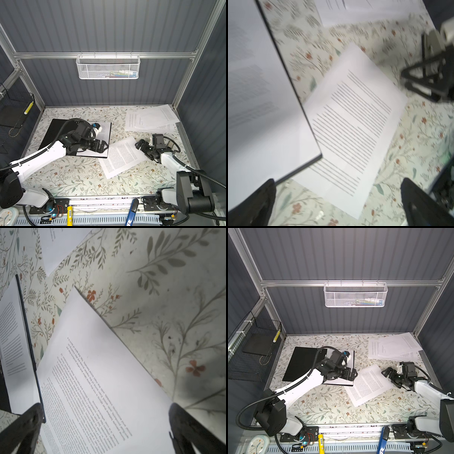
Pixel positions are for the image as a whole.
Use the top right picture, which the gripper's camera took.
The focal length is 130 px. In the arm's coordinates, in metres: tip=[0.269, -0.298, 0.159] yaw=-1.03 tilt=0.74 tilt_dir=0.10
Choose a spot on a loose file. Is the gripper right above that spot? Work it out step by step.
Loose file: pixel (352, 121)
Going straight down, the gripper lands at: (307, 159)
Error right in the image ≈ 0.095 m
Error up in the image ≈ 0.069 m
Image right, in the arm's axes = (cos(yaw), sin(yaw)) = (cos(-1.03), sin(-1.03)) = (0.515, -0.857)
Image up, in the arm's axes = (-sin(yaw), cos(yaw)) = (0.857, 0.515)
Move = error right · image right + error up · image up = 0.095 · (0.515, -0.857) + 0.069 · (0.857, 0.515) = (0.108, -0.046) m
Goal = tip + move = (0.269, -0.298) + (0.108, -0.046) = (0.377, -0.344) m
Distance to move = √(0.108² + (-0.046)²) = 0.117 m
Lined up (within 0.02 m)? 0.117 ≥ 0.02, so no
